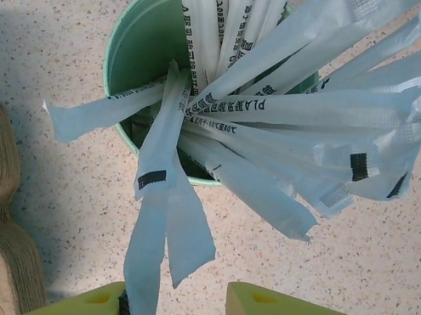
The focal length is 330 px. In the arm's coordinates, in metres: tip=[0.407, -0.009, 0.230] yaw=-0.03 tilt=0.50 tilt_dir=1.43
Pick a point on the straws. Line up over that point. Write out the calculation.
Straws: pixel (310, 107)
Going straight down, the gripper lands at: (163, 220)
Gap right in the picture ≈ 0.052 m
Gap up in the picture ≈ 0.062 m
Picture right, in the arm's axes = (cos(yaw), sin(yaw)) = (cos(-0.03), sin(-0.03)) = (1.000, -0.030)
Picture up, in the arm's axes = (-sin(yaw), cos(yaw)) = (0.030, 1.000)
Move = gap right * picture right + gap up * picture up = 0.052 * (1.000, -0.030) + 0.062 * (0.030, 1.000) = (0.054, 0.060) m
Target = tip + move = (0.407, -0.009) + (0.054, 0.060) = (0.461, 0.051) m
Distance to move = sqrt(0.054^2 + 0.060^2) = 0.081 m
Lined up already (within 0.02 m)? 0.081 >= 0.02, so no
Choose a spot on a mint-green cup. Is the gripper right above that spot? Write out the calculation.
Mint-green cup: pixel (127, 47)
Going straight down, the gripper lands at: (163, 220)
Gap right in the picture ≈ -0.022 m
Gap up in the picture ≈ 0.106 m
Picture right, in the arm's axes = (cos(yaw), sin(yaw)) = (cos(-0.03), sin(-0.03)) = (1.000, -0.030)
Picture up, in the arm's axes = (-sin(yaw), cos(yaw)) = (0.030, 1.000)
Move = gap right * picture right + gap up * picture up = -0.022 * (1.000, -0.030) + 0.106 * (0.030, 1.000) = (-0.019, 0.107) m
Target = tip + move = (0.407, -0.009) + (-0.019, 0.107) = (0.388, 0.098) m
Distance to move = sqrt((-0.019)^2 + 0.107^2) = 0.109 m
Lined up (within 0.02 m)? 0.109 >= 0.02, so no
